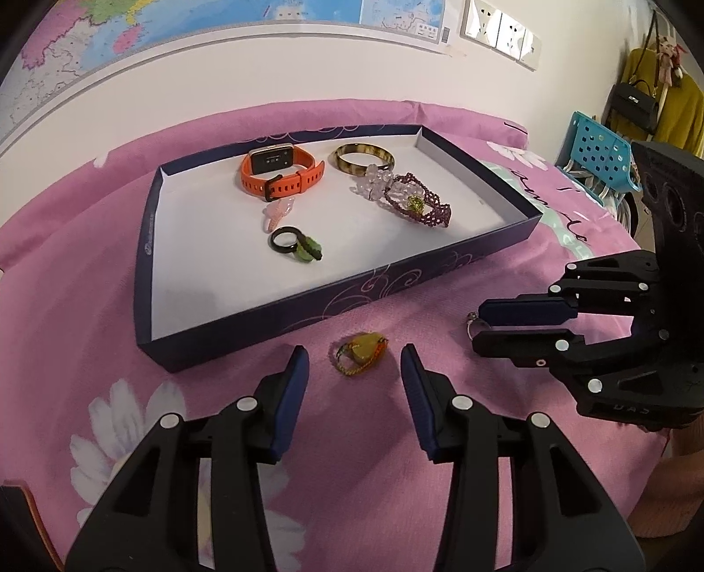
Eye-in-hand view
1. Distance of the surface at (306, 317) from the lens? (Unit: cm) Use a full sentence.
The distance between the lens and the surface at (306, 317) is 13.0 cm.
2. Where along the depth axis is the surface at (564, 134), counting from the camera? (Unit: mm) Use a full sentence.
Relative to the camera, the surface at (564, 134) sits at a depth of 564 mm.
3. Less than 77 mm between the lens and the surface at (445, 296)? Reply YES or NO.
NO
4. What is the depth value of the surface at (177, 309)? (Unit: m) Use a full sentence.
The distance between the lens and the surface at (177, 309) is 0.131 m.
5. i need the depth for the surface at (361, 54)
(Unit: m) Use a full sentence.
The surface at (361, 54) has a depth from the camera of 0.257 m.
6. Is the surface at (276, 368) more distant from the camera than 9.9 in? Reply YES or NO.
NO
